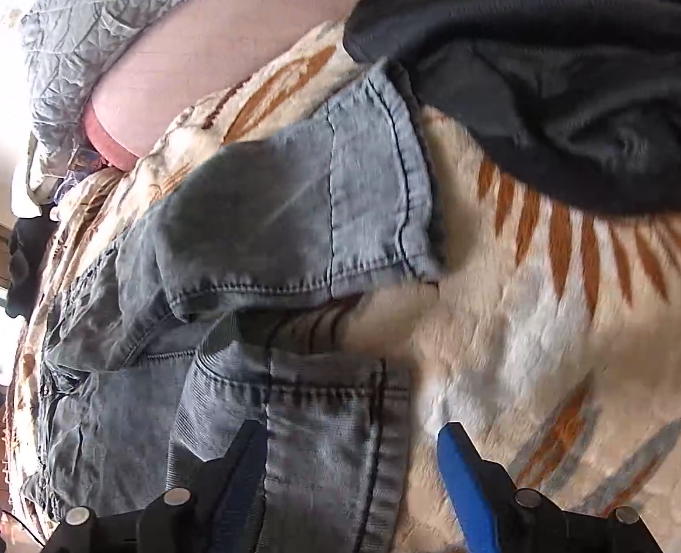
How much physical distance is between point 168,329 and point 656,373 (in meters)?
0.30

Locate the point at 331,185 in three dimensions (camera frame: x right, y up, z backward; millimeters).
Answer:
(-6, 58, -224)

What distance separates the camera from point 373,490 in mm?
129

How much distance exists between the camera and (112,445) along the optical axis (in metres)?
0.24

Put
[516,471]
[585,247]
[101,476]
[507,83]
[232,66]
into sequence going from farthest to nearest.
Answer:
[232,66] > [101,476] > [507,83] > [585,247] > [516,471]

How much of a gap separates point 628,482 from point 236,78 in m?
0.61

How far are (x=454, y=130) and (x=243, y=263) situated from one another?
14.9 centimetres

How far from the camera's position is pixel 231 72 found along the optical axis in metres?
0.47

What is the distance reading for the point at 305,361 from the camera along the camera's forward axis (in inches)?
5.76

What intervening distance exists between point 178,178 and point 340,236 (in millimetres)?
278

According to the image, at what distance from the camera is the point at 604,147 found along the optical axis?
12.7 centimetres

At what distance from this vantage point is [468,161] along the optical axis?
0.19 metres

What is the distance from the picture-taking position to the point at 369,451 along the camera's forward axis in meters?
0.14

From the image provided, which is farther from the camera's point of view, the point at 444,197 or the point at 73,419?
the point at 73,419

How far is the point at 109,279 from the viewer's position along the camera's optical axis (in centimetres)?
37.2

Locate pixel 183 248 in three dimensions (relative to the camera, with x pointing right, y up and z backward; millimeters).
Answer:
(-100, 20, -216)

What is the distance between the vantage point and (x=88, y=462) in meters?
0.25

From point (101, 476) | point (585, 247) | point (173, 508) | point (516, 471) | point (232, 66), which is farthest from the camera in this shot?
point (232, 66)

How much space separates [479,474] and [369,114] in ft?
0.72

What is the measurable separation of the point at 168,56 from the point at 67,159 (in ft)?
1.21

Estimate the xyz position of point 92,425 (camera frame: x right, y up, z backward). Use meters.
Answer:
(-0.250, -0.136, -0.272)

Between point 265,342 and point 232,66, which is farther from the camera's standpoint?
point 232,66

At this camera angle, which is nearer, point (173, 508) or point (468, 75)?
point (173, 508)
